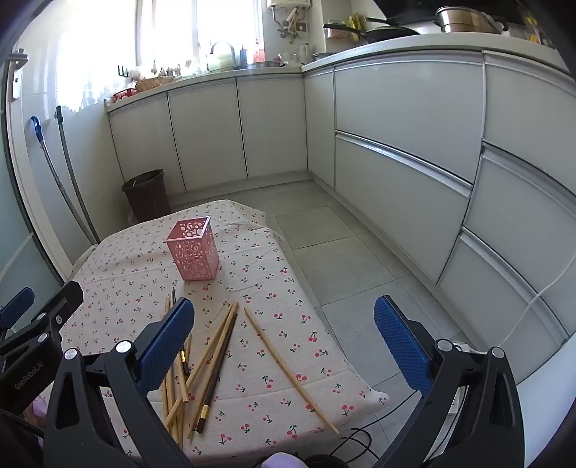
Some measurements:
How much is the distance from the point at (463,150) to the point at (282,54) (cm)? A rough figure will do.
roughly 166 cm
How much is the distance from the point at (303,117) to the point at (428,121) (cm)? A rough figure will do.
roughly 94 cm
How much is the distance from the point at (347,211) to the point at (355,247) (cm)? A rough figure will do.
roughly 30 cm
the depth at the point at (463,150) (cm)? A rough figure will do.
roughly 36 cm
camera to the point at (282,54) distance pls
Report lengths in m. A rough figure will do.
roughly 1.34 m
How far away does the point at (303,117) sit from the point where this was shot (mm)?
roughly 1232 mm
